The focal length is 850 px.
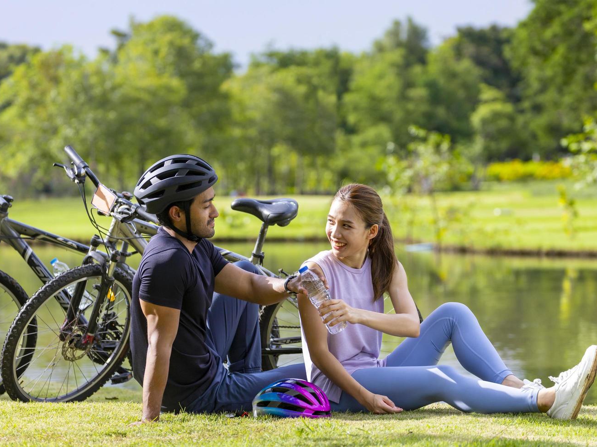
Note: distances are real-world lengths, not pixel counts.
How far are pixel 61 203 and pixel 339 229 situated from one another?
3682cm

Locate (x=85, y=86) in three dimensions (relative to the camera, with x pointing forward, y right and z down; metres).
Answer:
(38.02, -9.58, -6.16)

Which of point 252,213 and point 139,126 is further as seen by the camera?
point 139,126

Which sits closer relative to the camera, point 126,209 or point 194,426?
point 194,426

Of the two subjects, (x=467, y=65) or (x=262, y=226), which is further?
(x=467, y=65)

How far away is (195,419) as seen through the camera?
366 cm

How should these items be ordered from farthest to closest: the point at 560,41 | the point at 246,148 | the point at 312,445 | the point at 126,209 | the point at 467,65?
1. the point at 467,65
2. the point at 246,148
3. the point at 560,41
4. the point at 126,209
5. the point at 312,445

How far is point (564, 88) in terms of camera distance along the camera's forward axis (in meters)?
38.3

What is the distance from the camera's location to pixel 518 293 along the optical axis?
12.1m

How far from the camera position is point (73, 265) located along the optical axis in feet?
49.8

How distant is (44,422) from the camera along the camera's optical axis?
12.5ft

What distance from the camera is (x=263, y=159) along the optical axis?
183ft

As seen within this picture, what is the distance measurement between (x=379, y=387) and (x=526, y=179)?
52311mm

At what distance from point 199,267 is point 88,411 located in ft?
3.55

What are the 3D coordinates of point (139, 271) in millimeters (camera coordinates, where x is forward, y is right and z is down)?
(3541, -664, 201)

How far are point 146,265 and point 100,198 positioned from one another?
1.38 meters

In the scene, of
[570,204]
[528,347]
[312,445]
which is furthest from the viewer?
[570,204]

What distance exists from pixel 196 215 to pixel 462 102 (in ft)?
224

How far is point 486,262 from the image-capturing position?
17104mm

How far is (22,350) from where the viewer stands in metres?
4.58

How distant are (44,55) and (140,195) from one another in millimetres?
46986

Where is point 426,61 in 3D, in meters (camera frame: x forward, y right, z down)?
(79.17, 11.90, -15.07)

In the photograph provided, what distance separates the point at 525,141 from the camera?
6147cm
